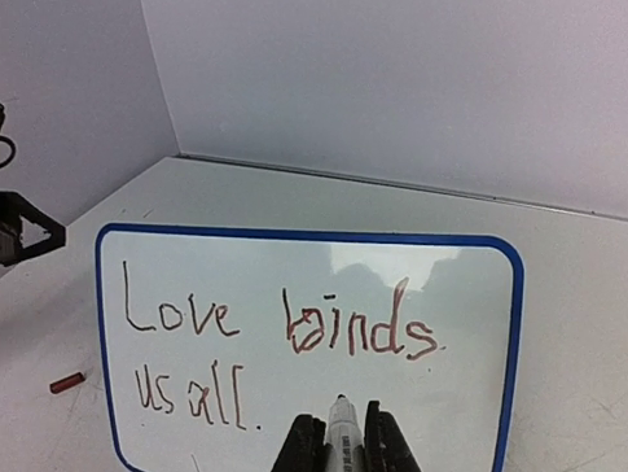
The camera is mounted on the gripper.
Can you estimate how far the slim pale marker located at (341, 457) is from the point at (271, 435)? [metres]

Just about 0.211 m.

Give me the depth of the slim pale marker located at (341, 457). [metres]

0.083 m.

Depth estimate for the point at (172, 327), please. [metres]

It's 0.294 m away.

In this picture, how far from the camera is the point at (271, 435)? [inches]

It's 10.7 in away.

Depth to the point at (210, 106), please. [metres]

That's 0.857 m.

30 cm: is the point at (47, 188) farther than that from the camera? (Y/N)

Y

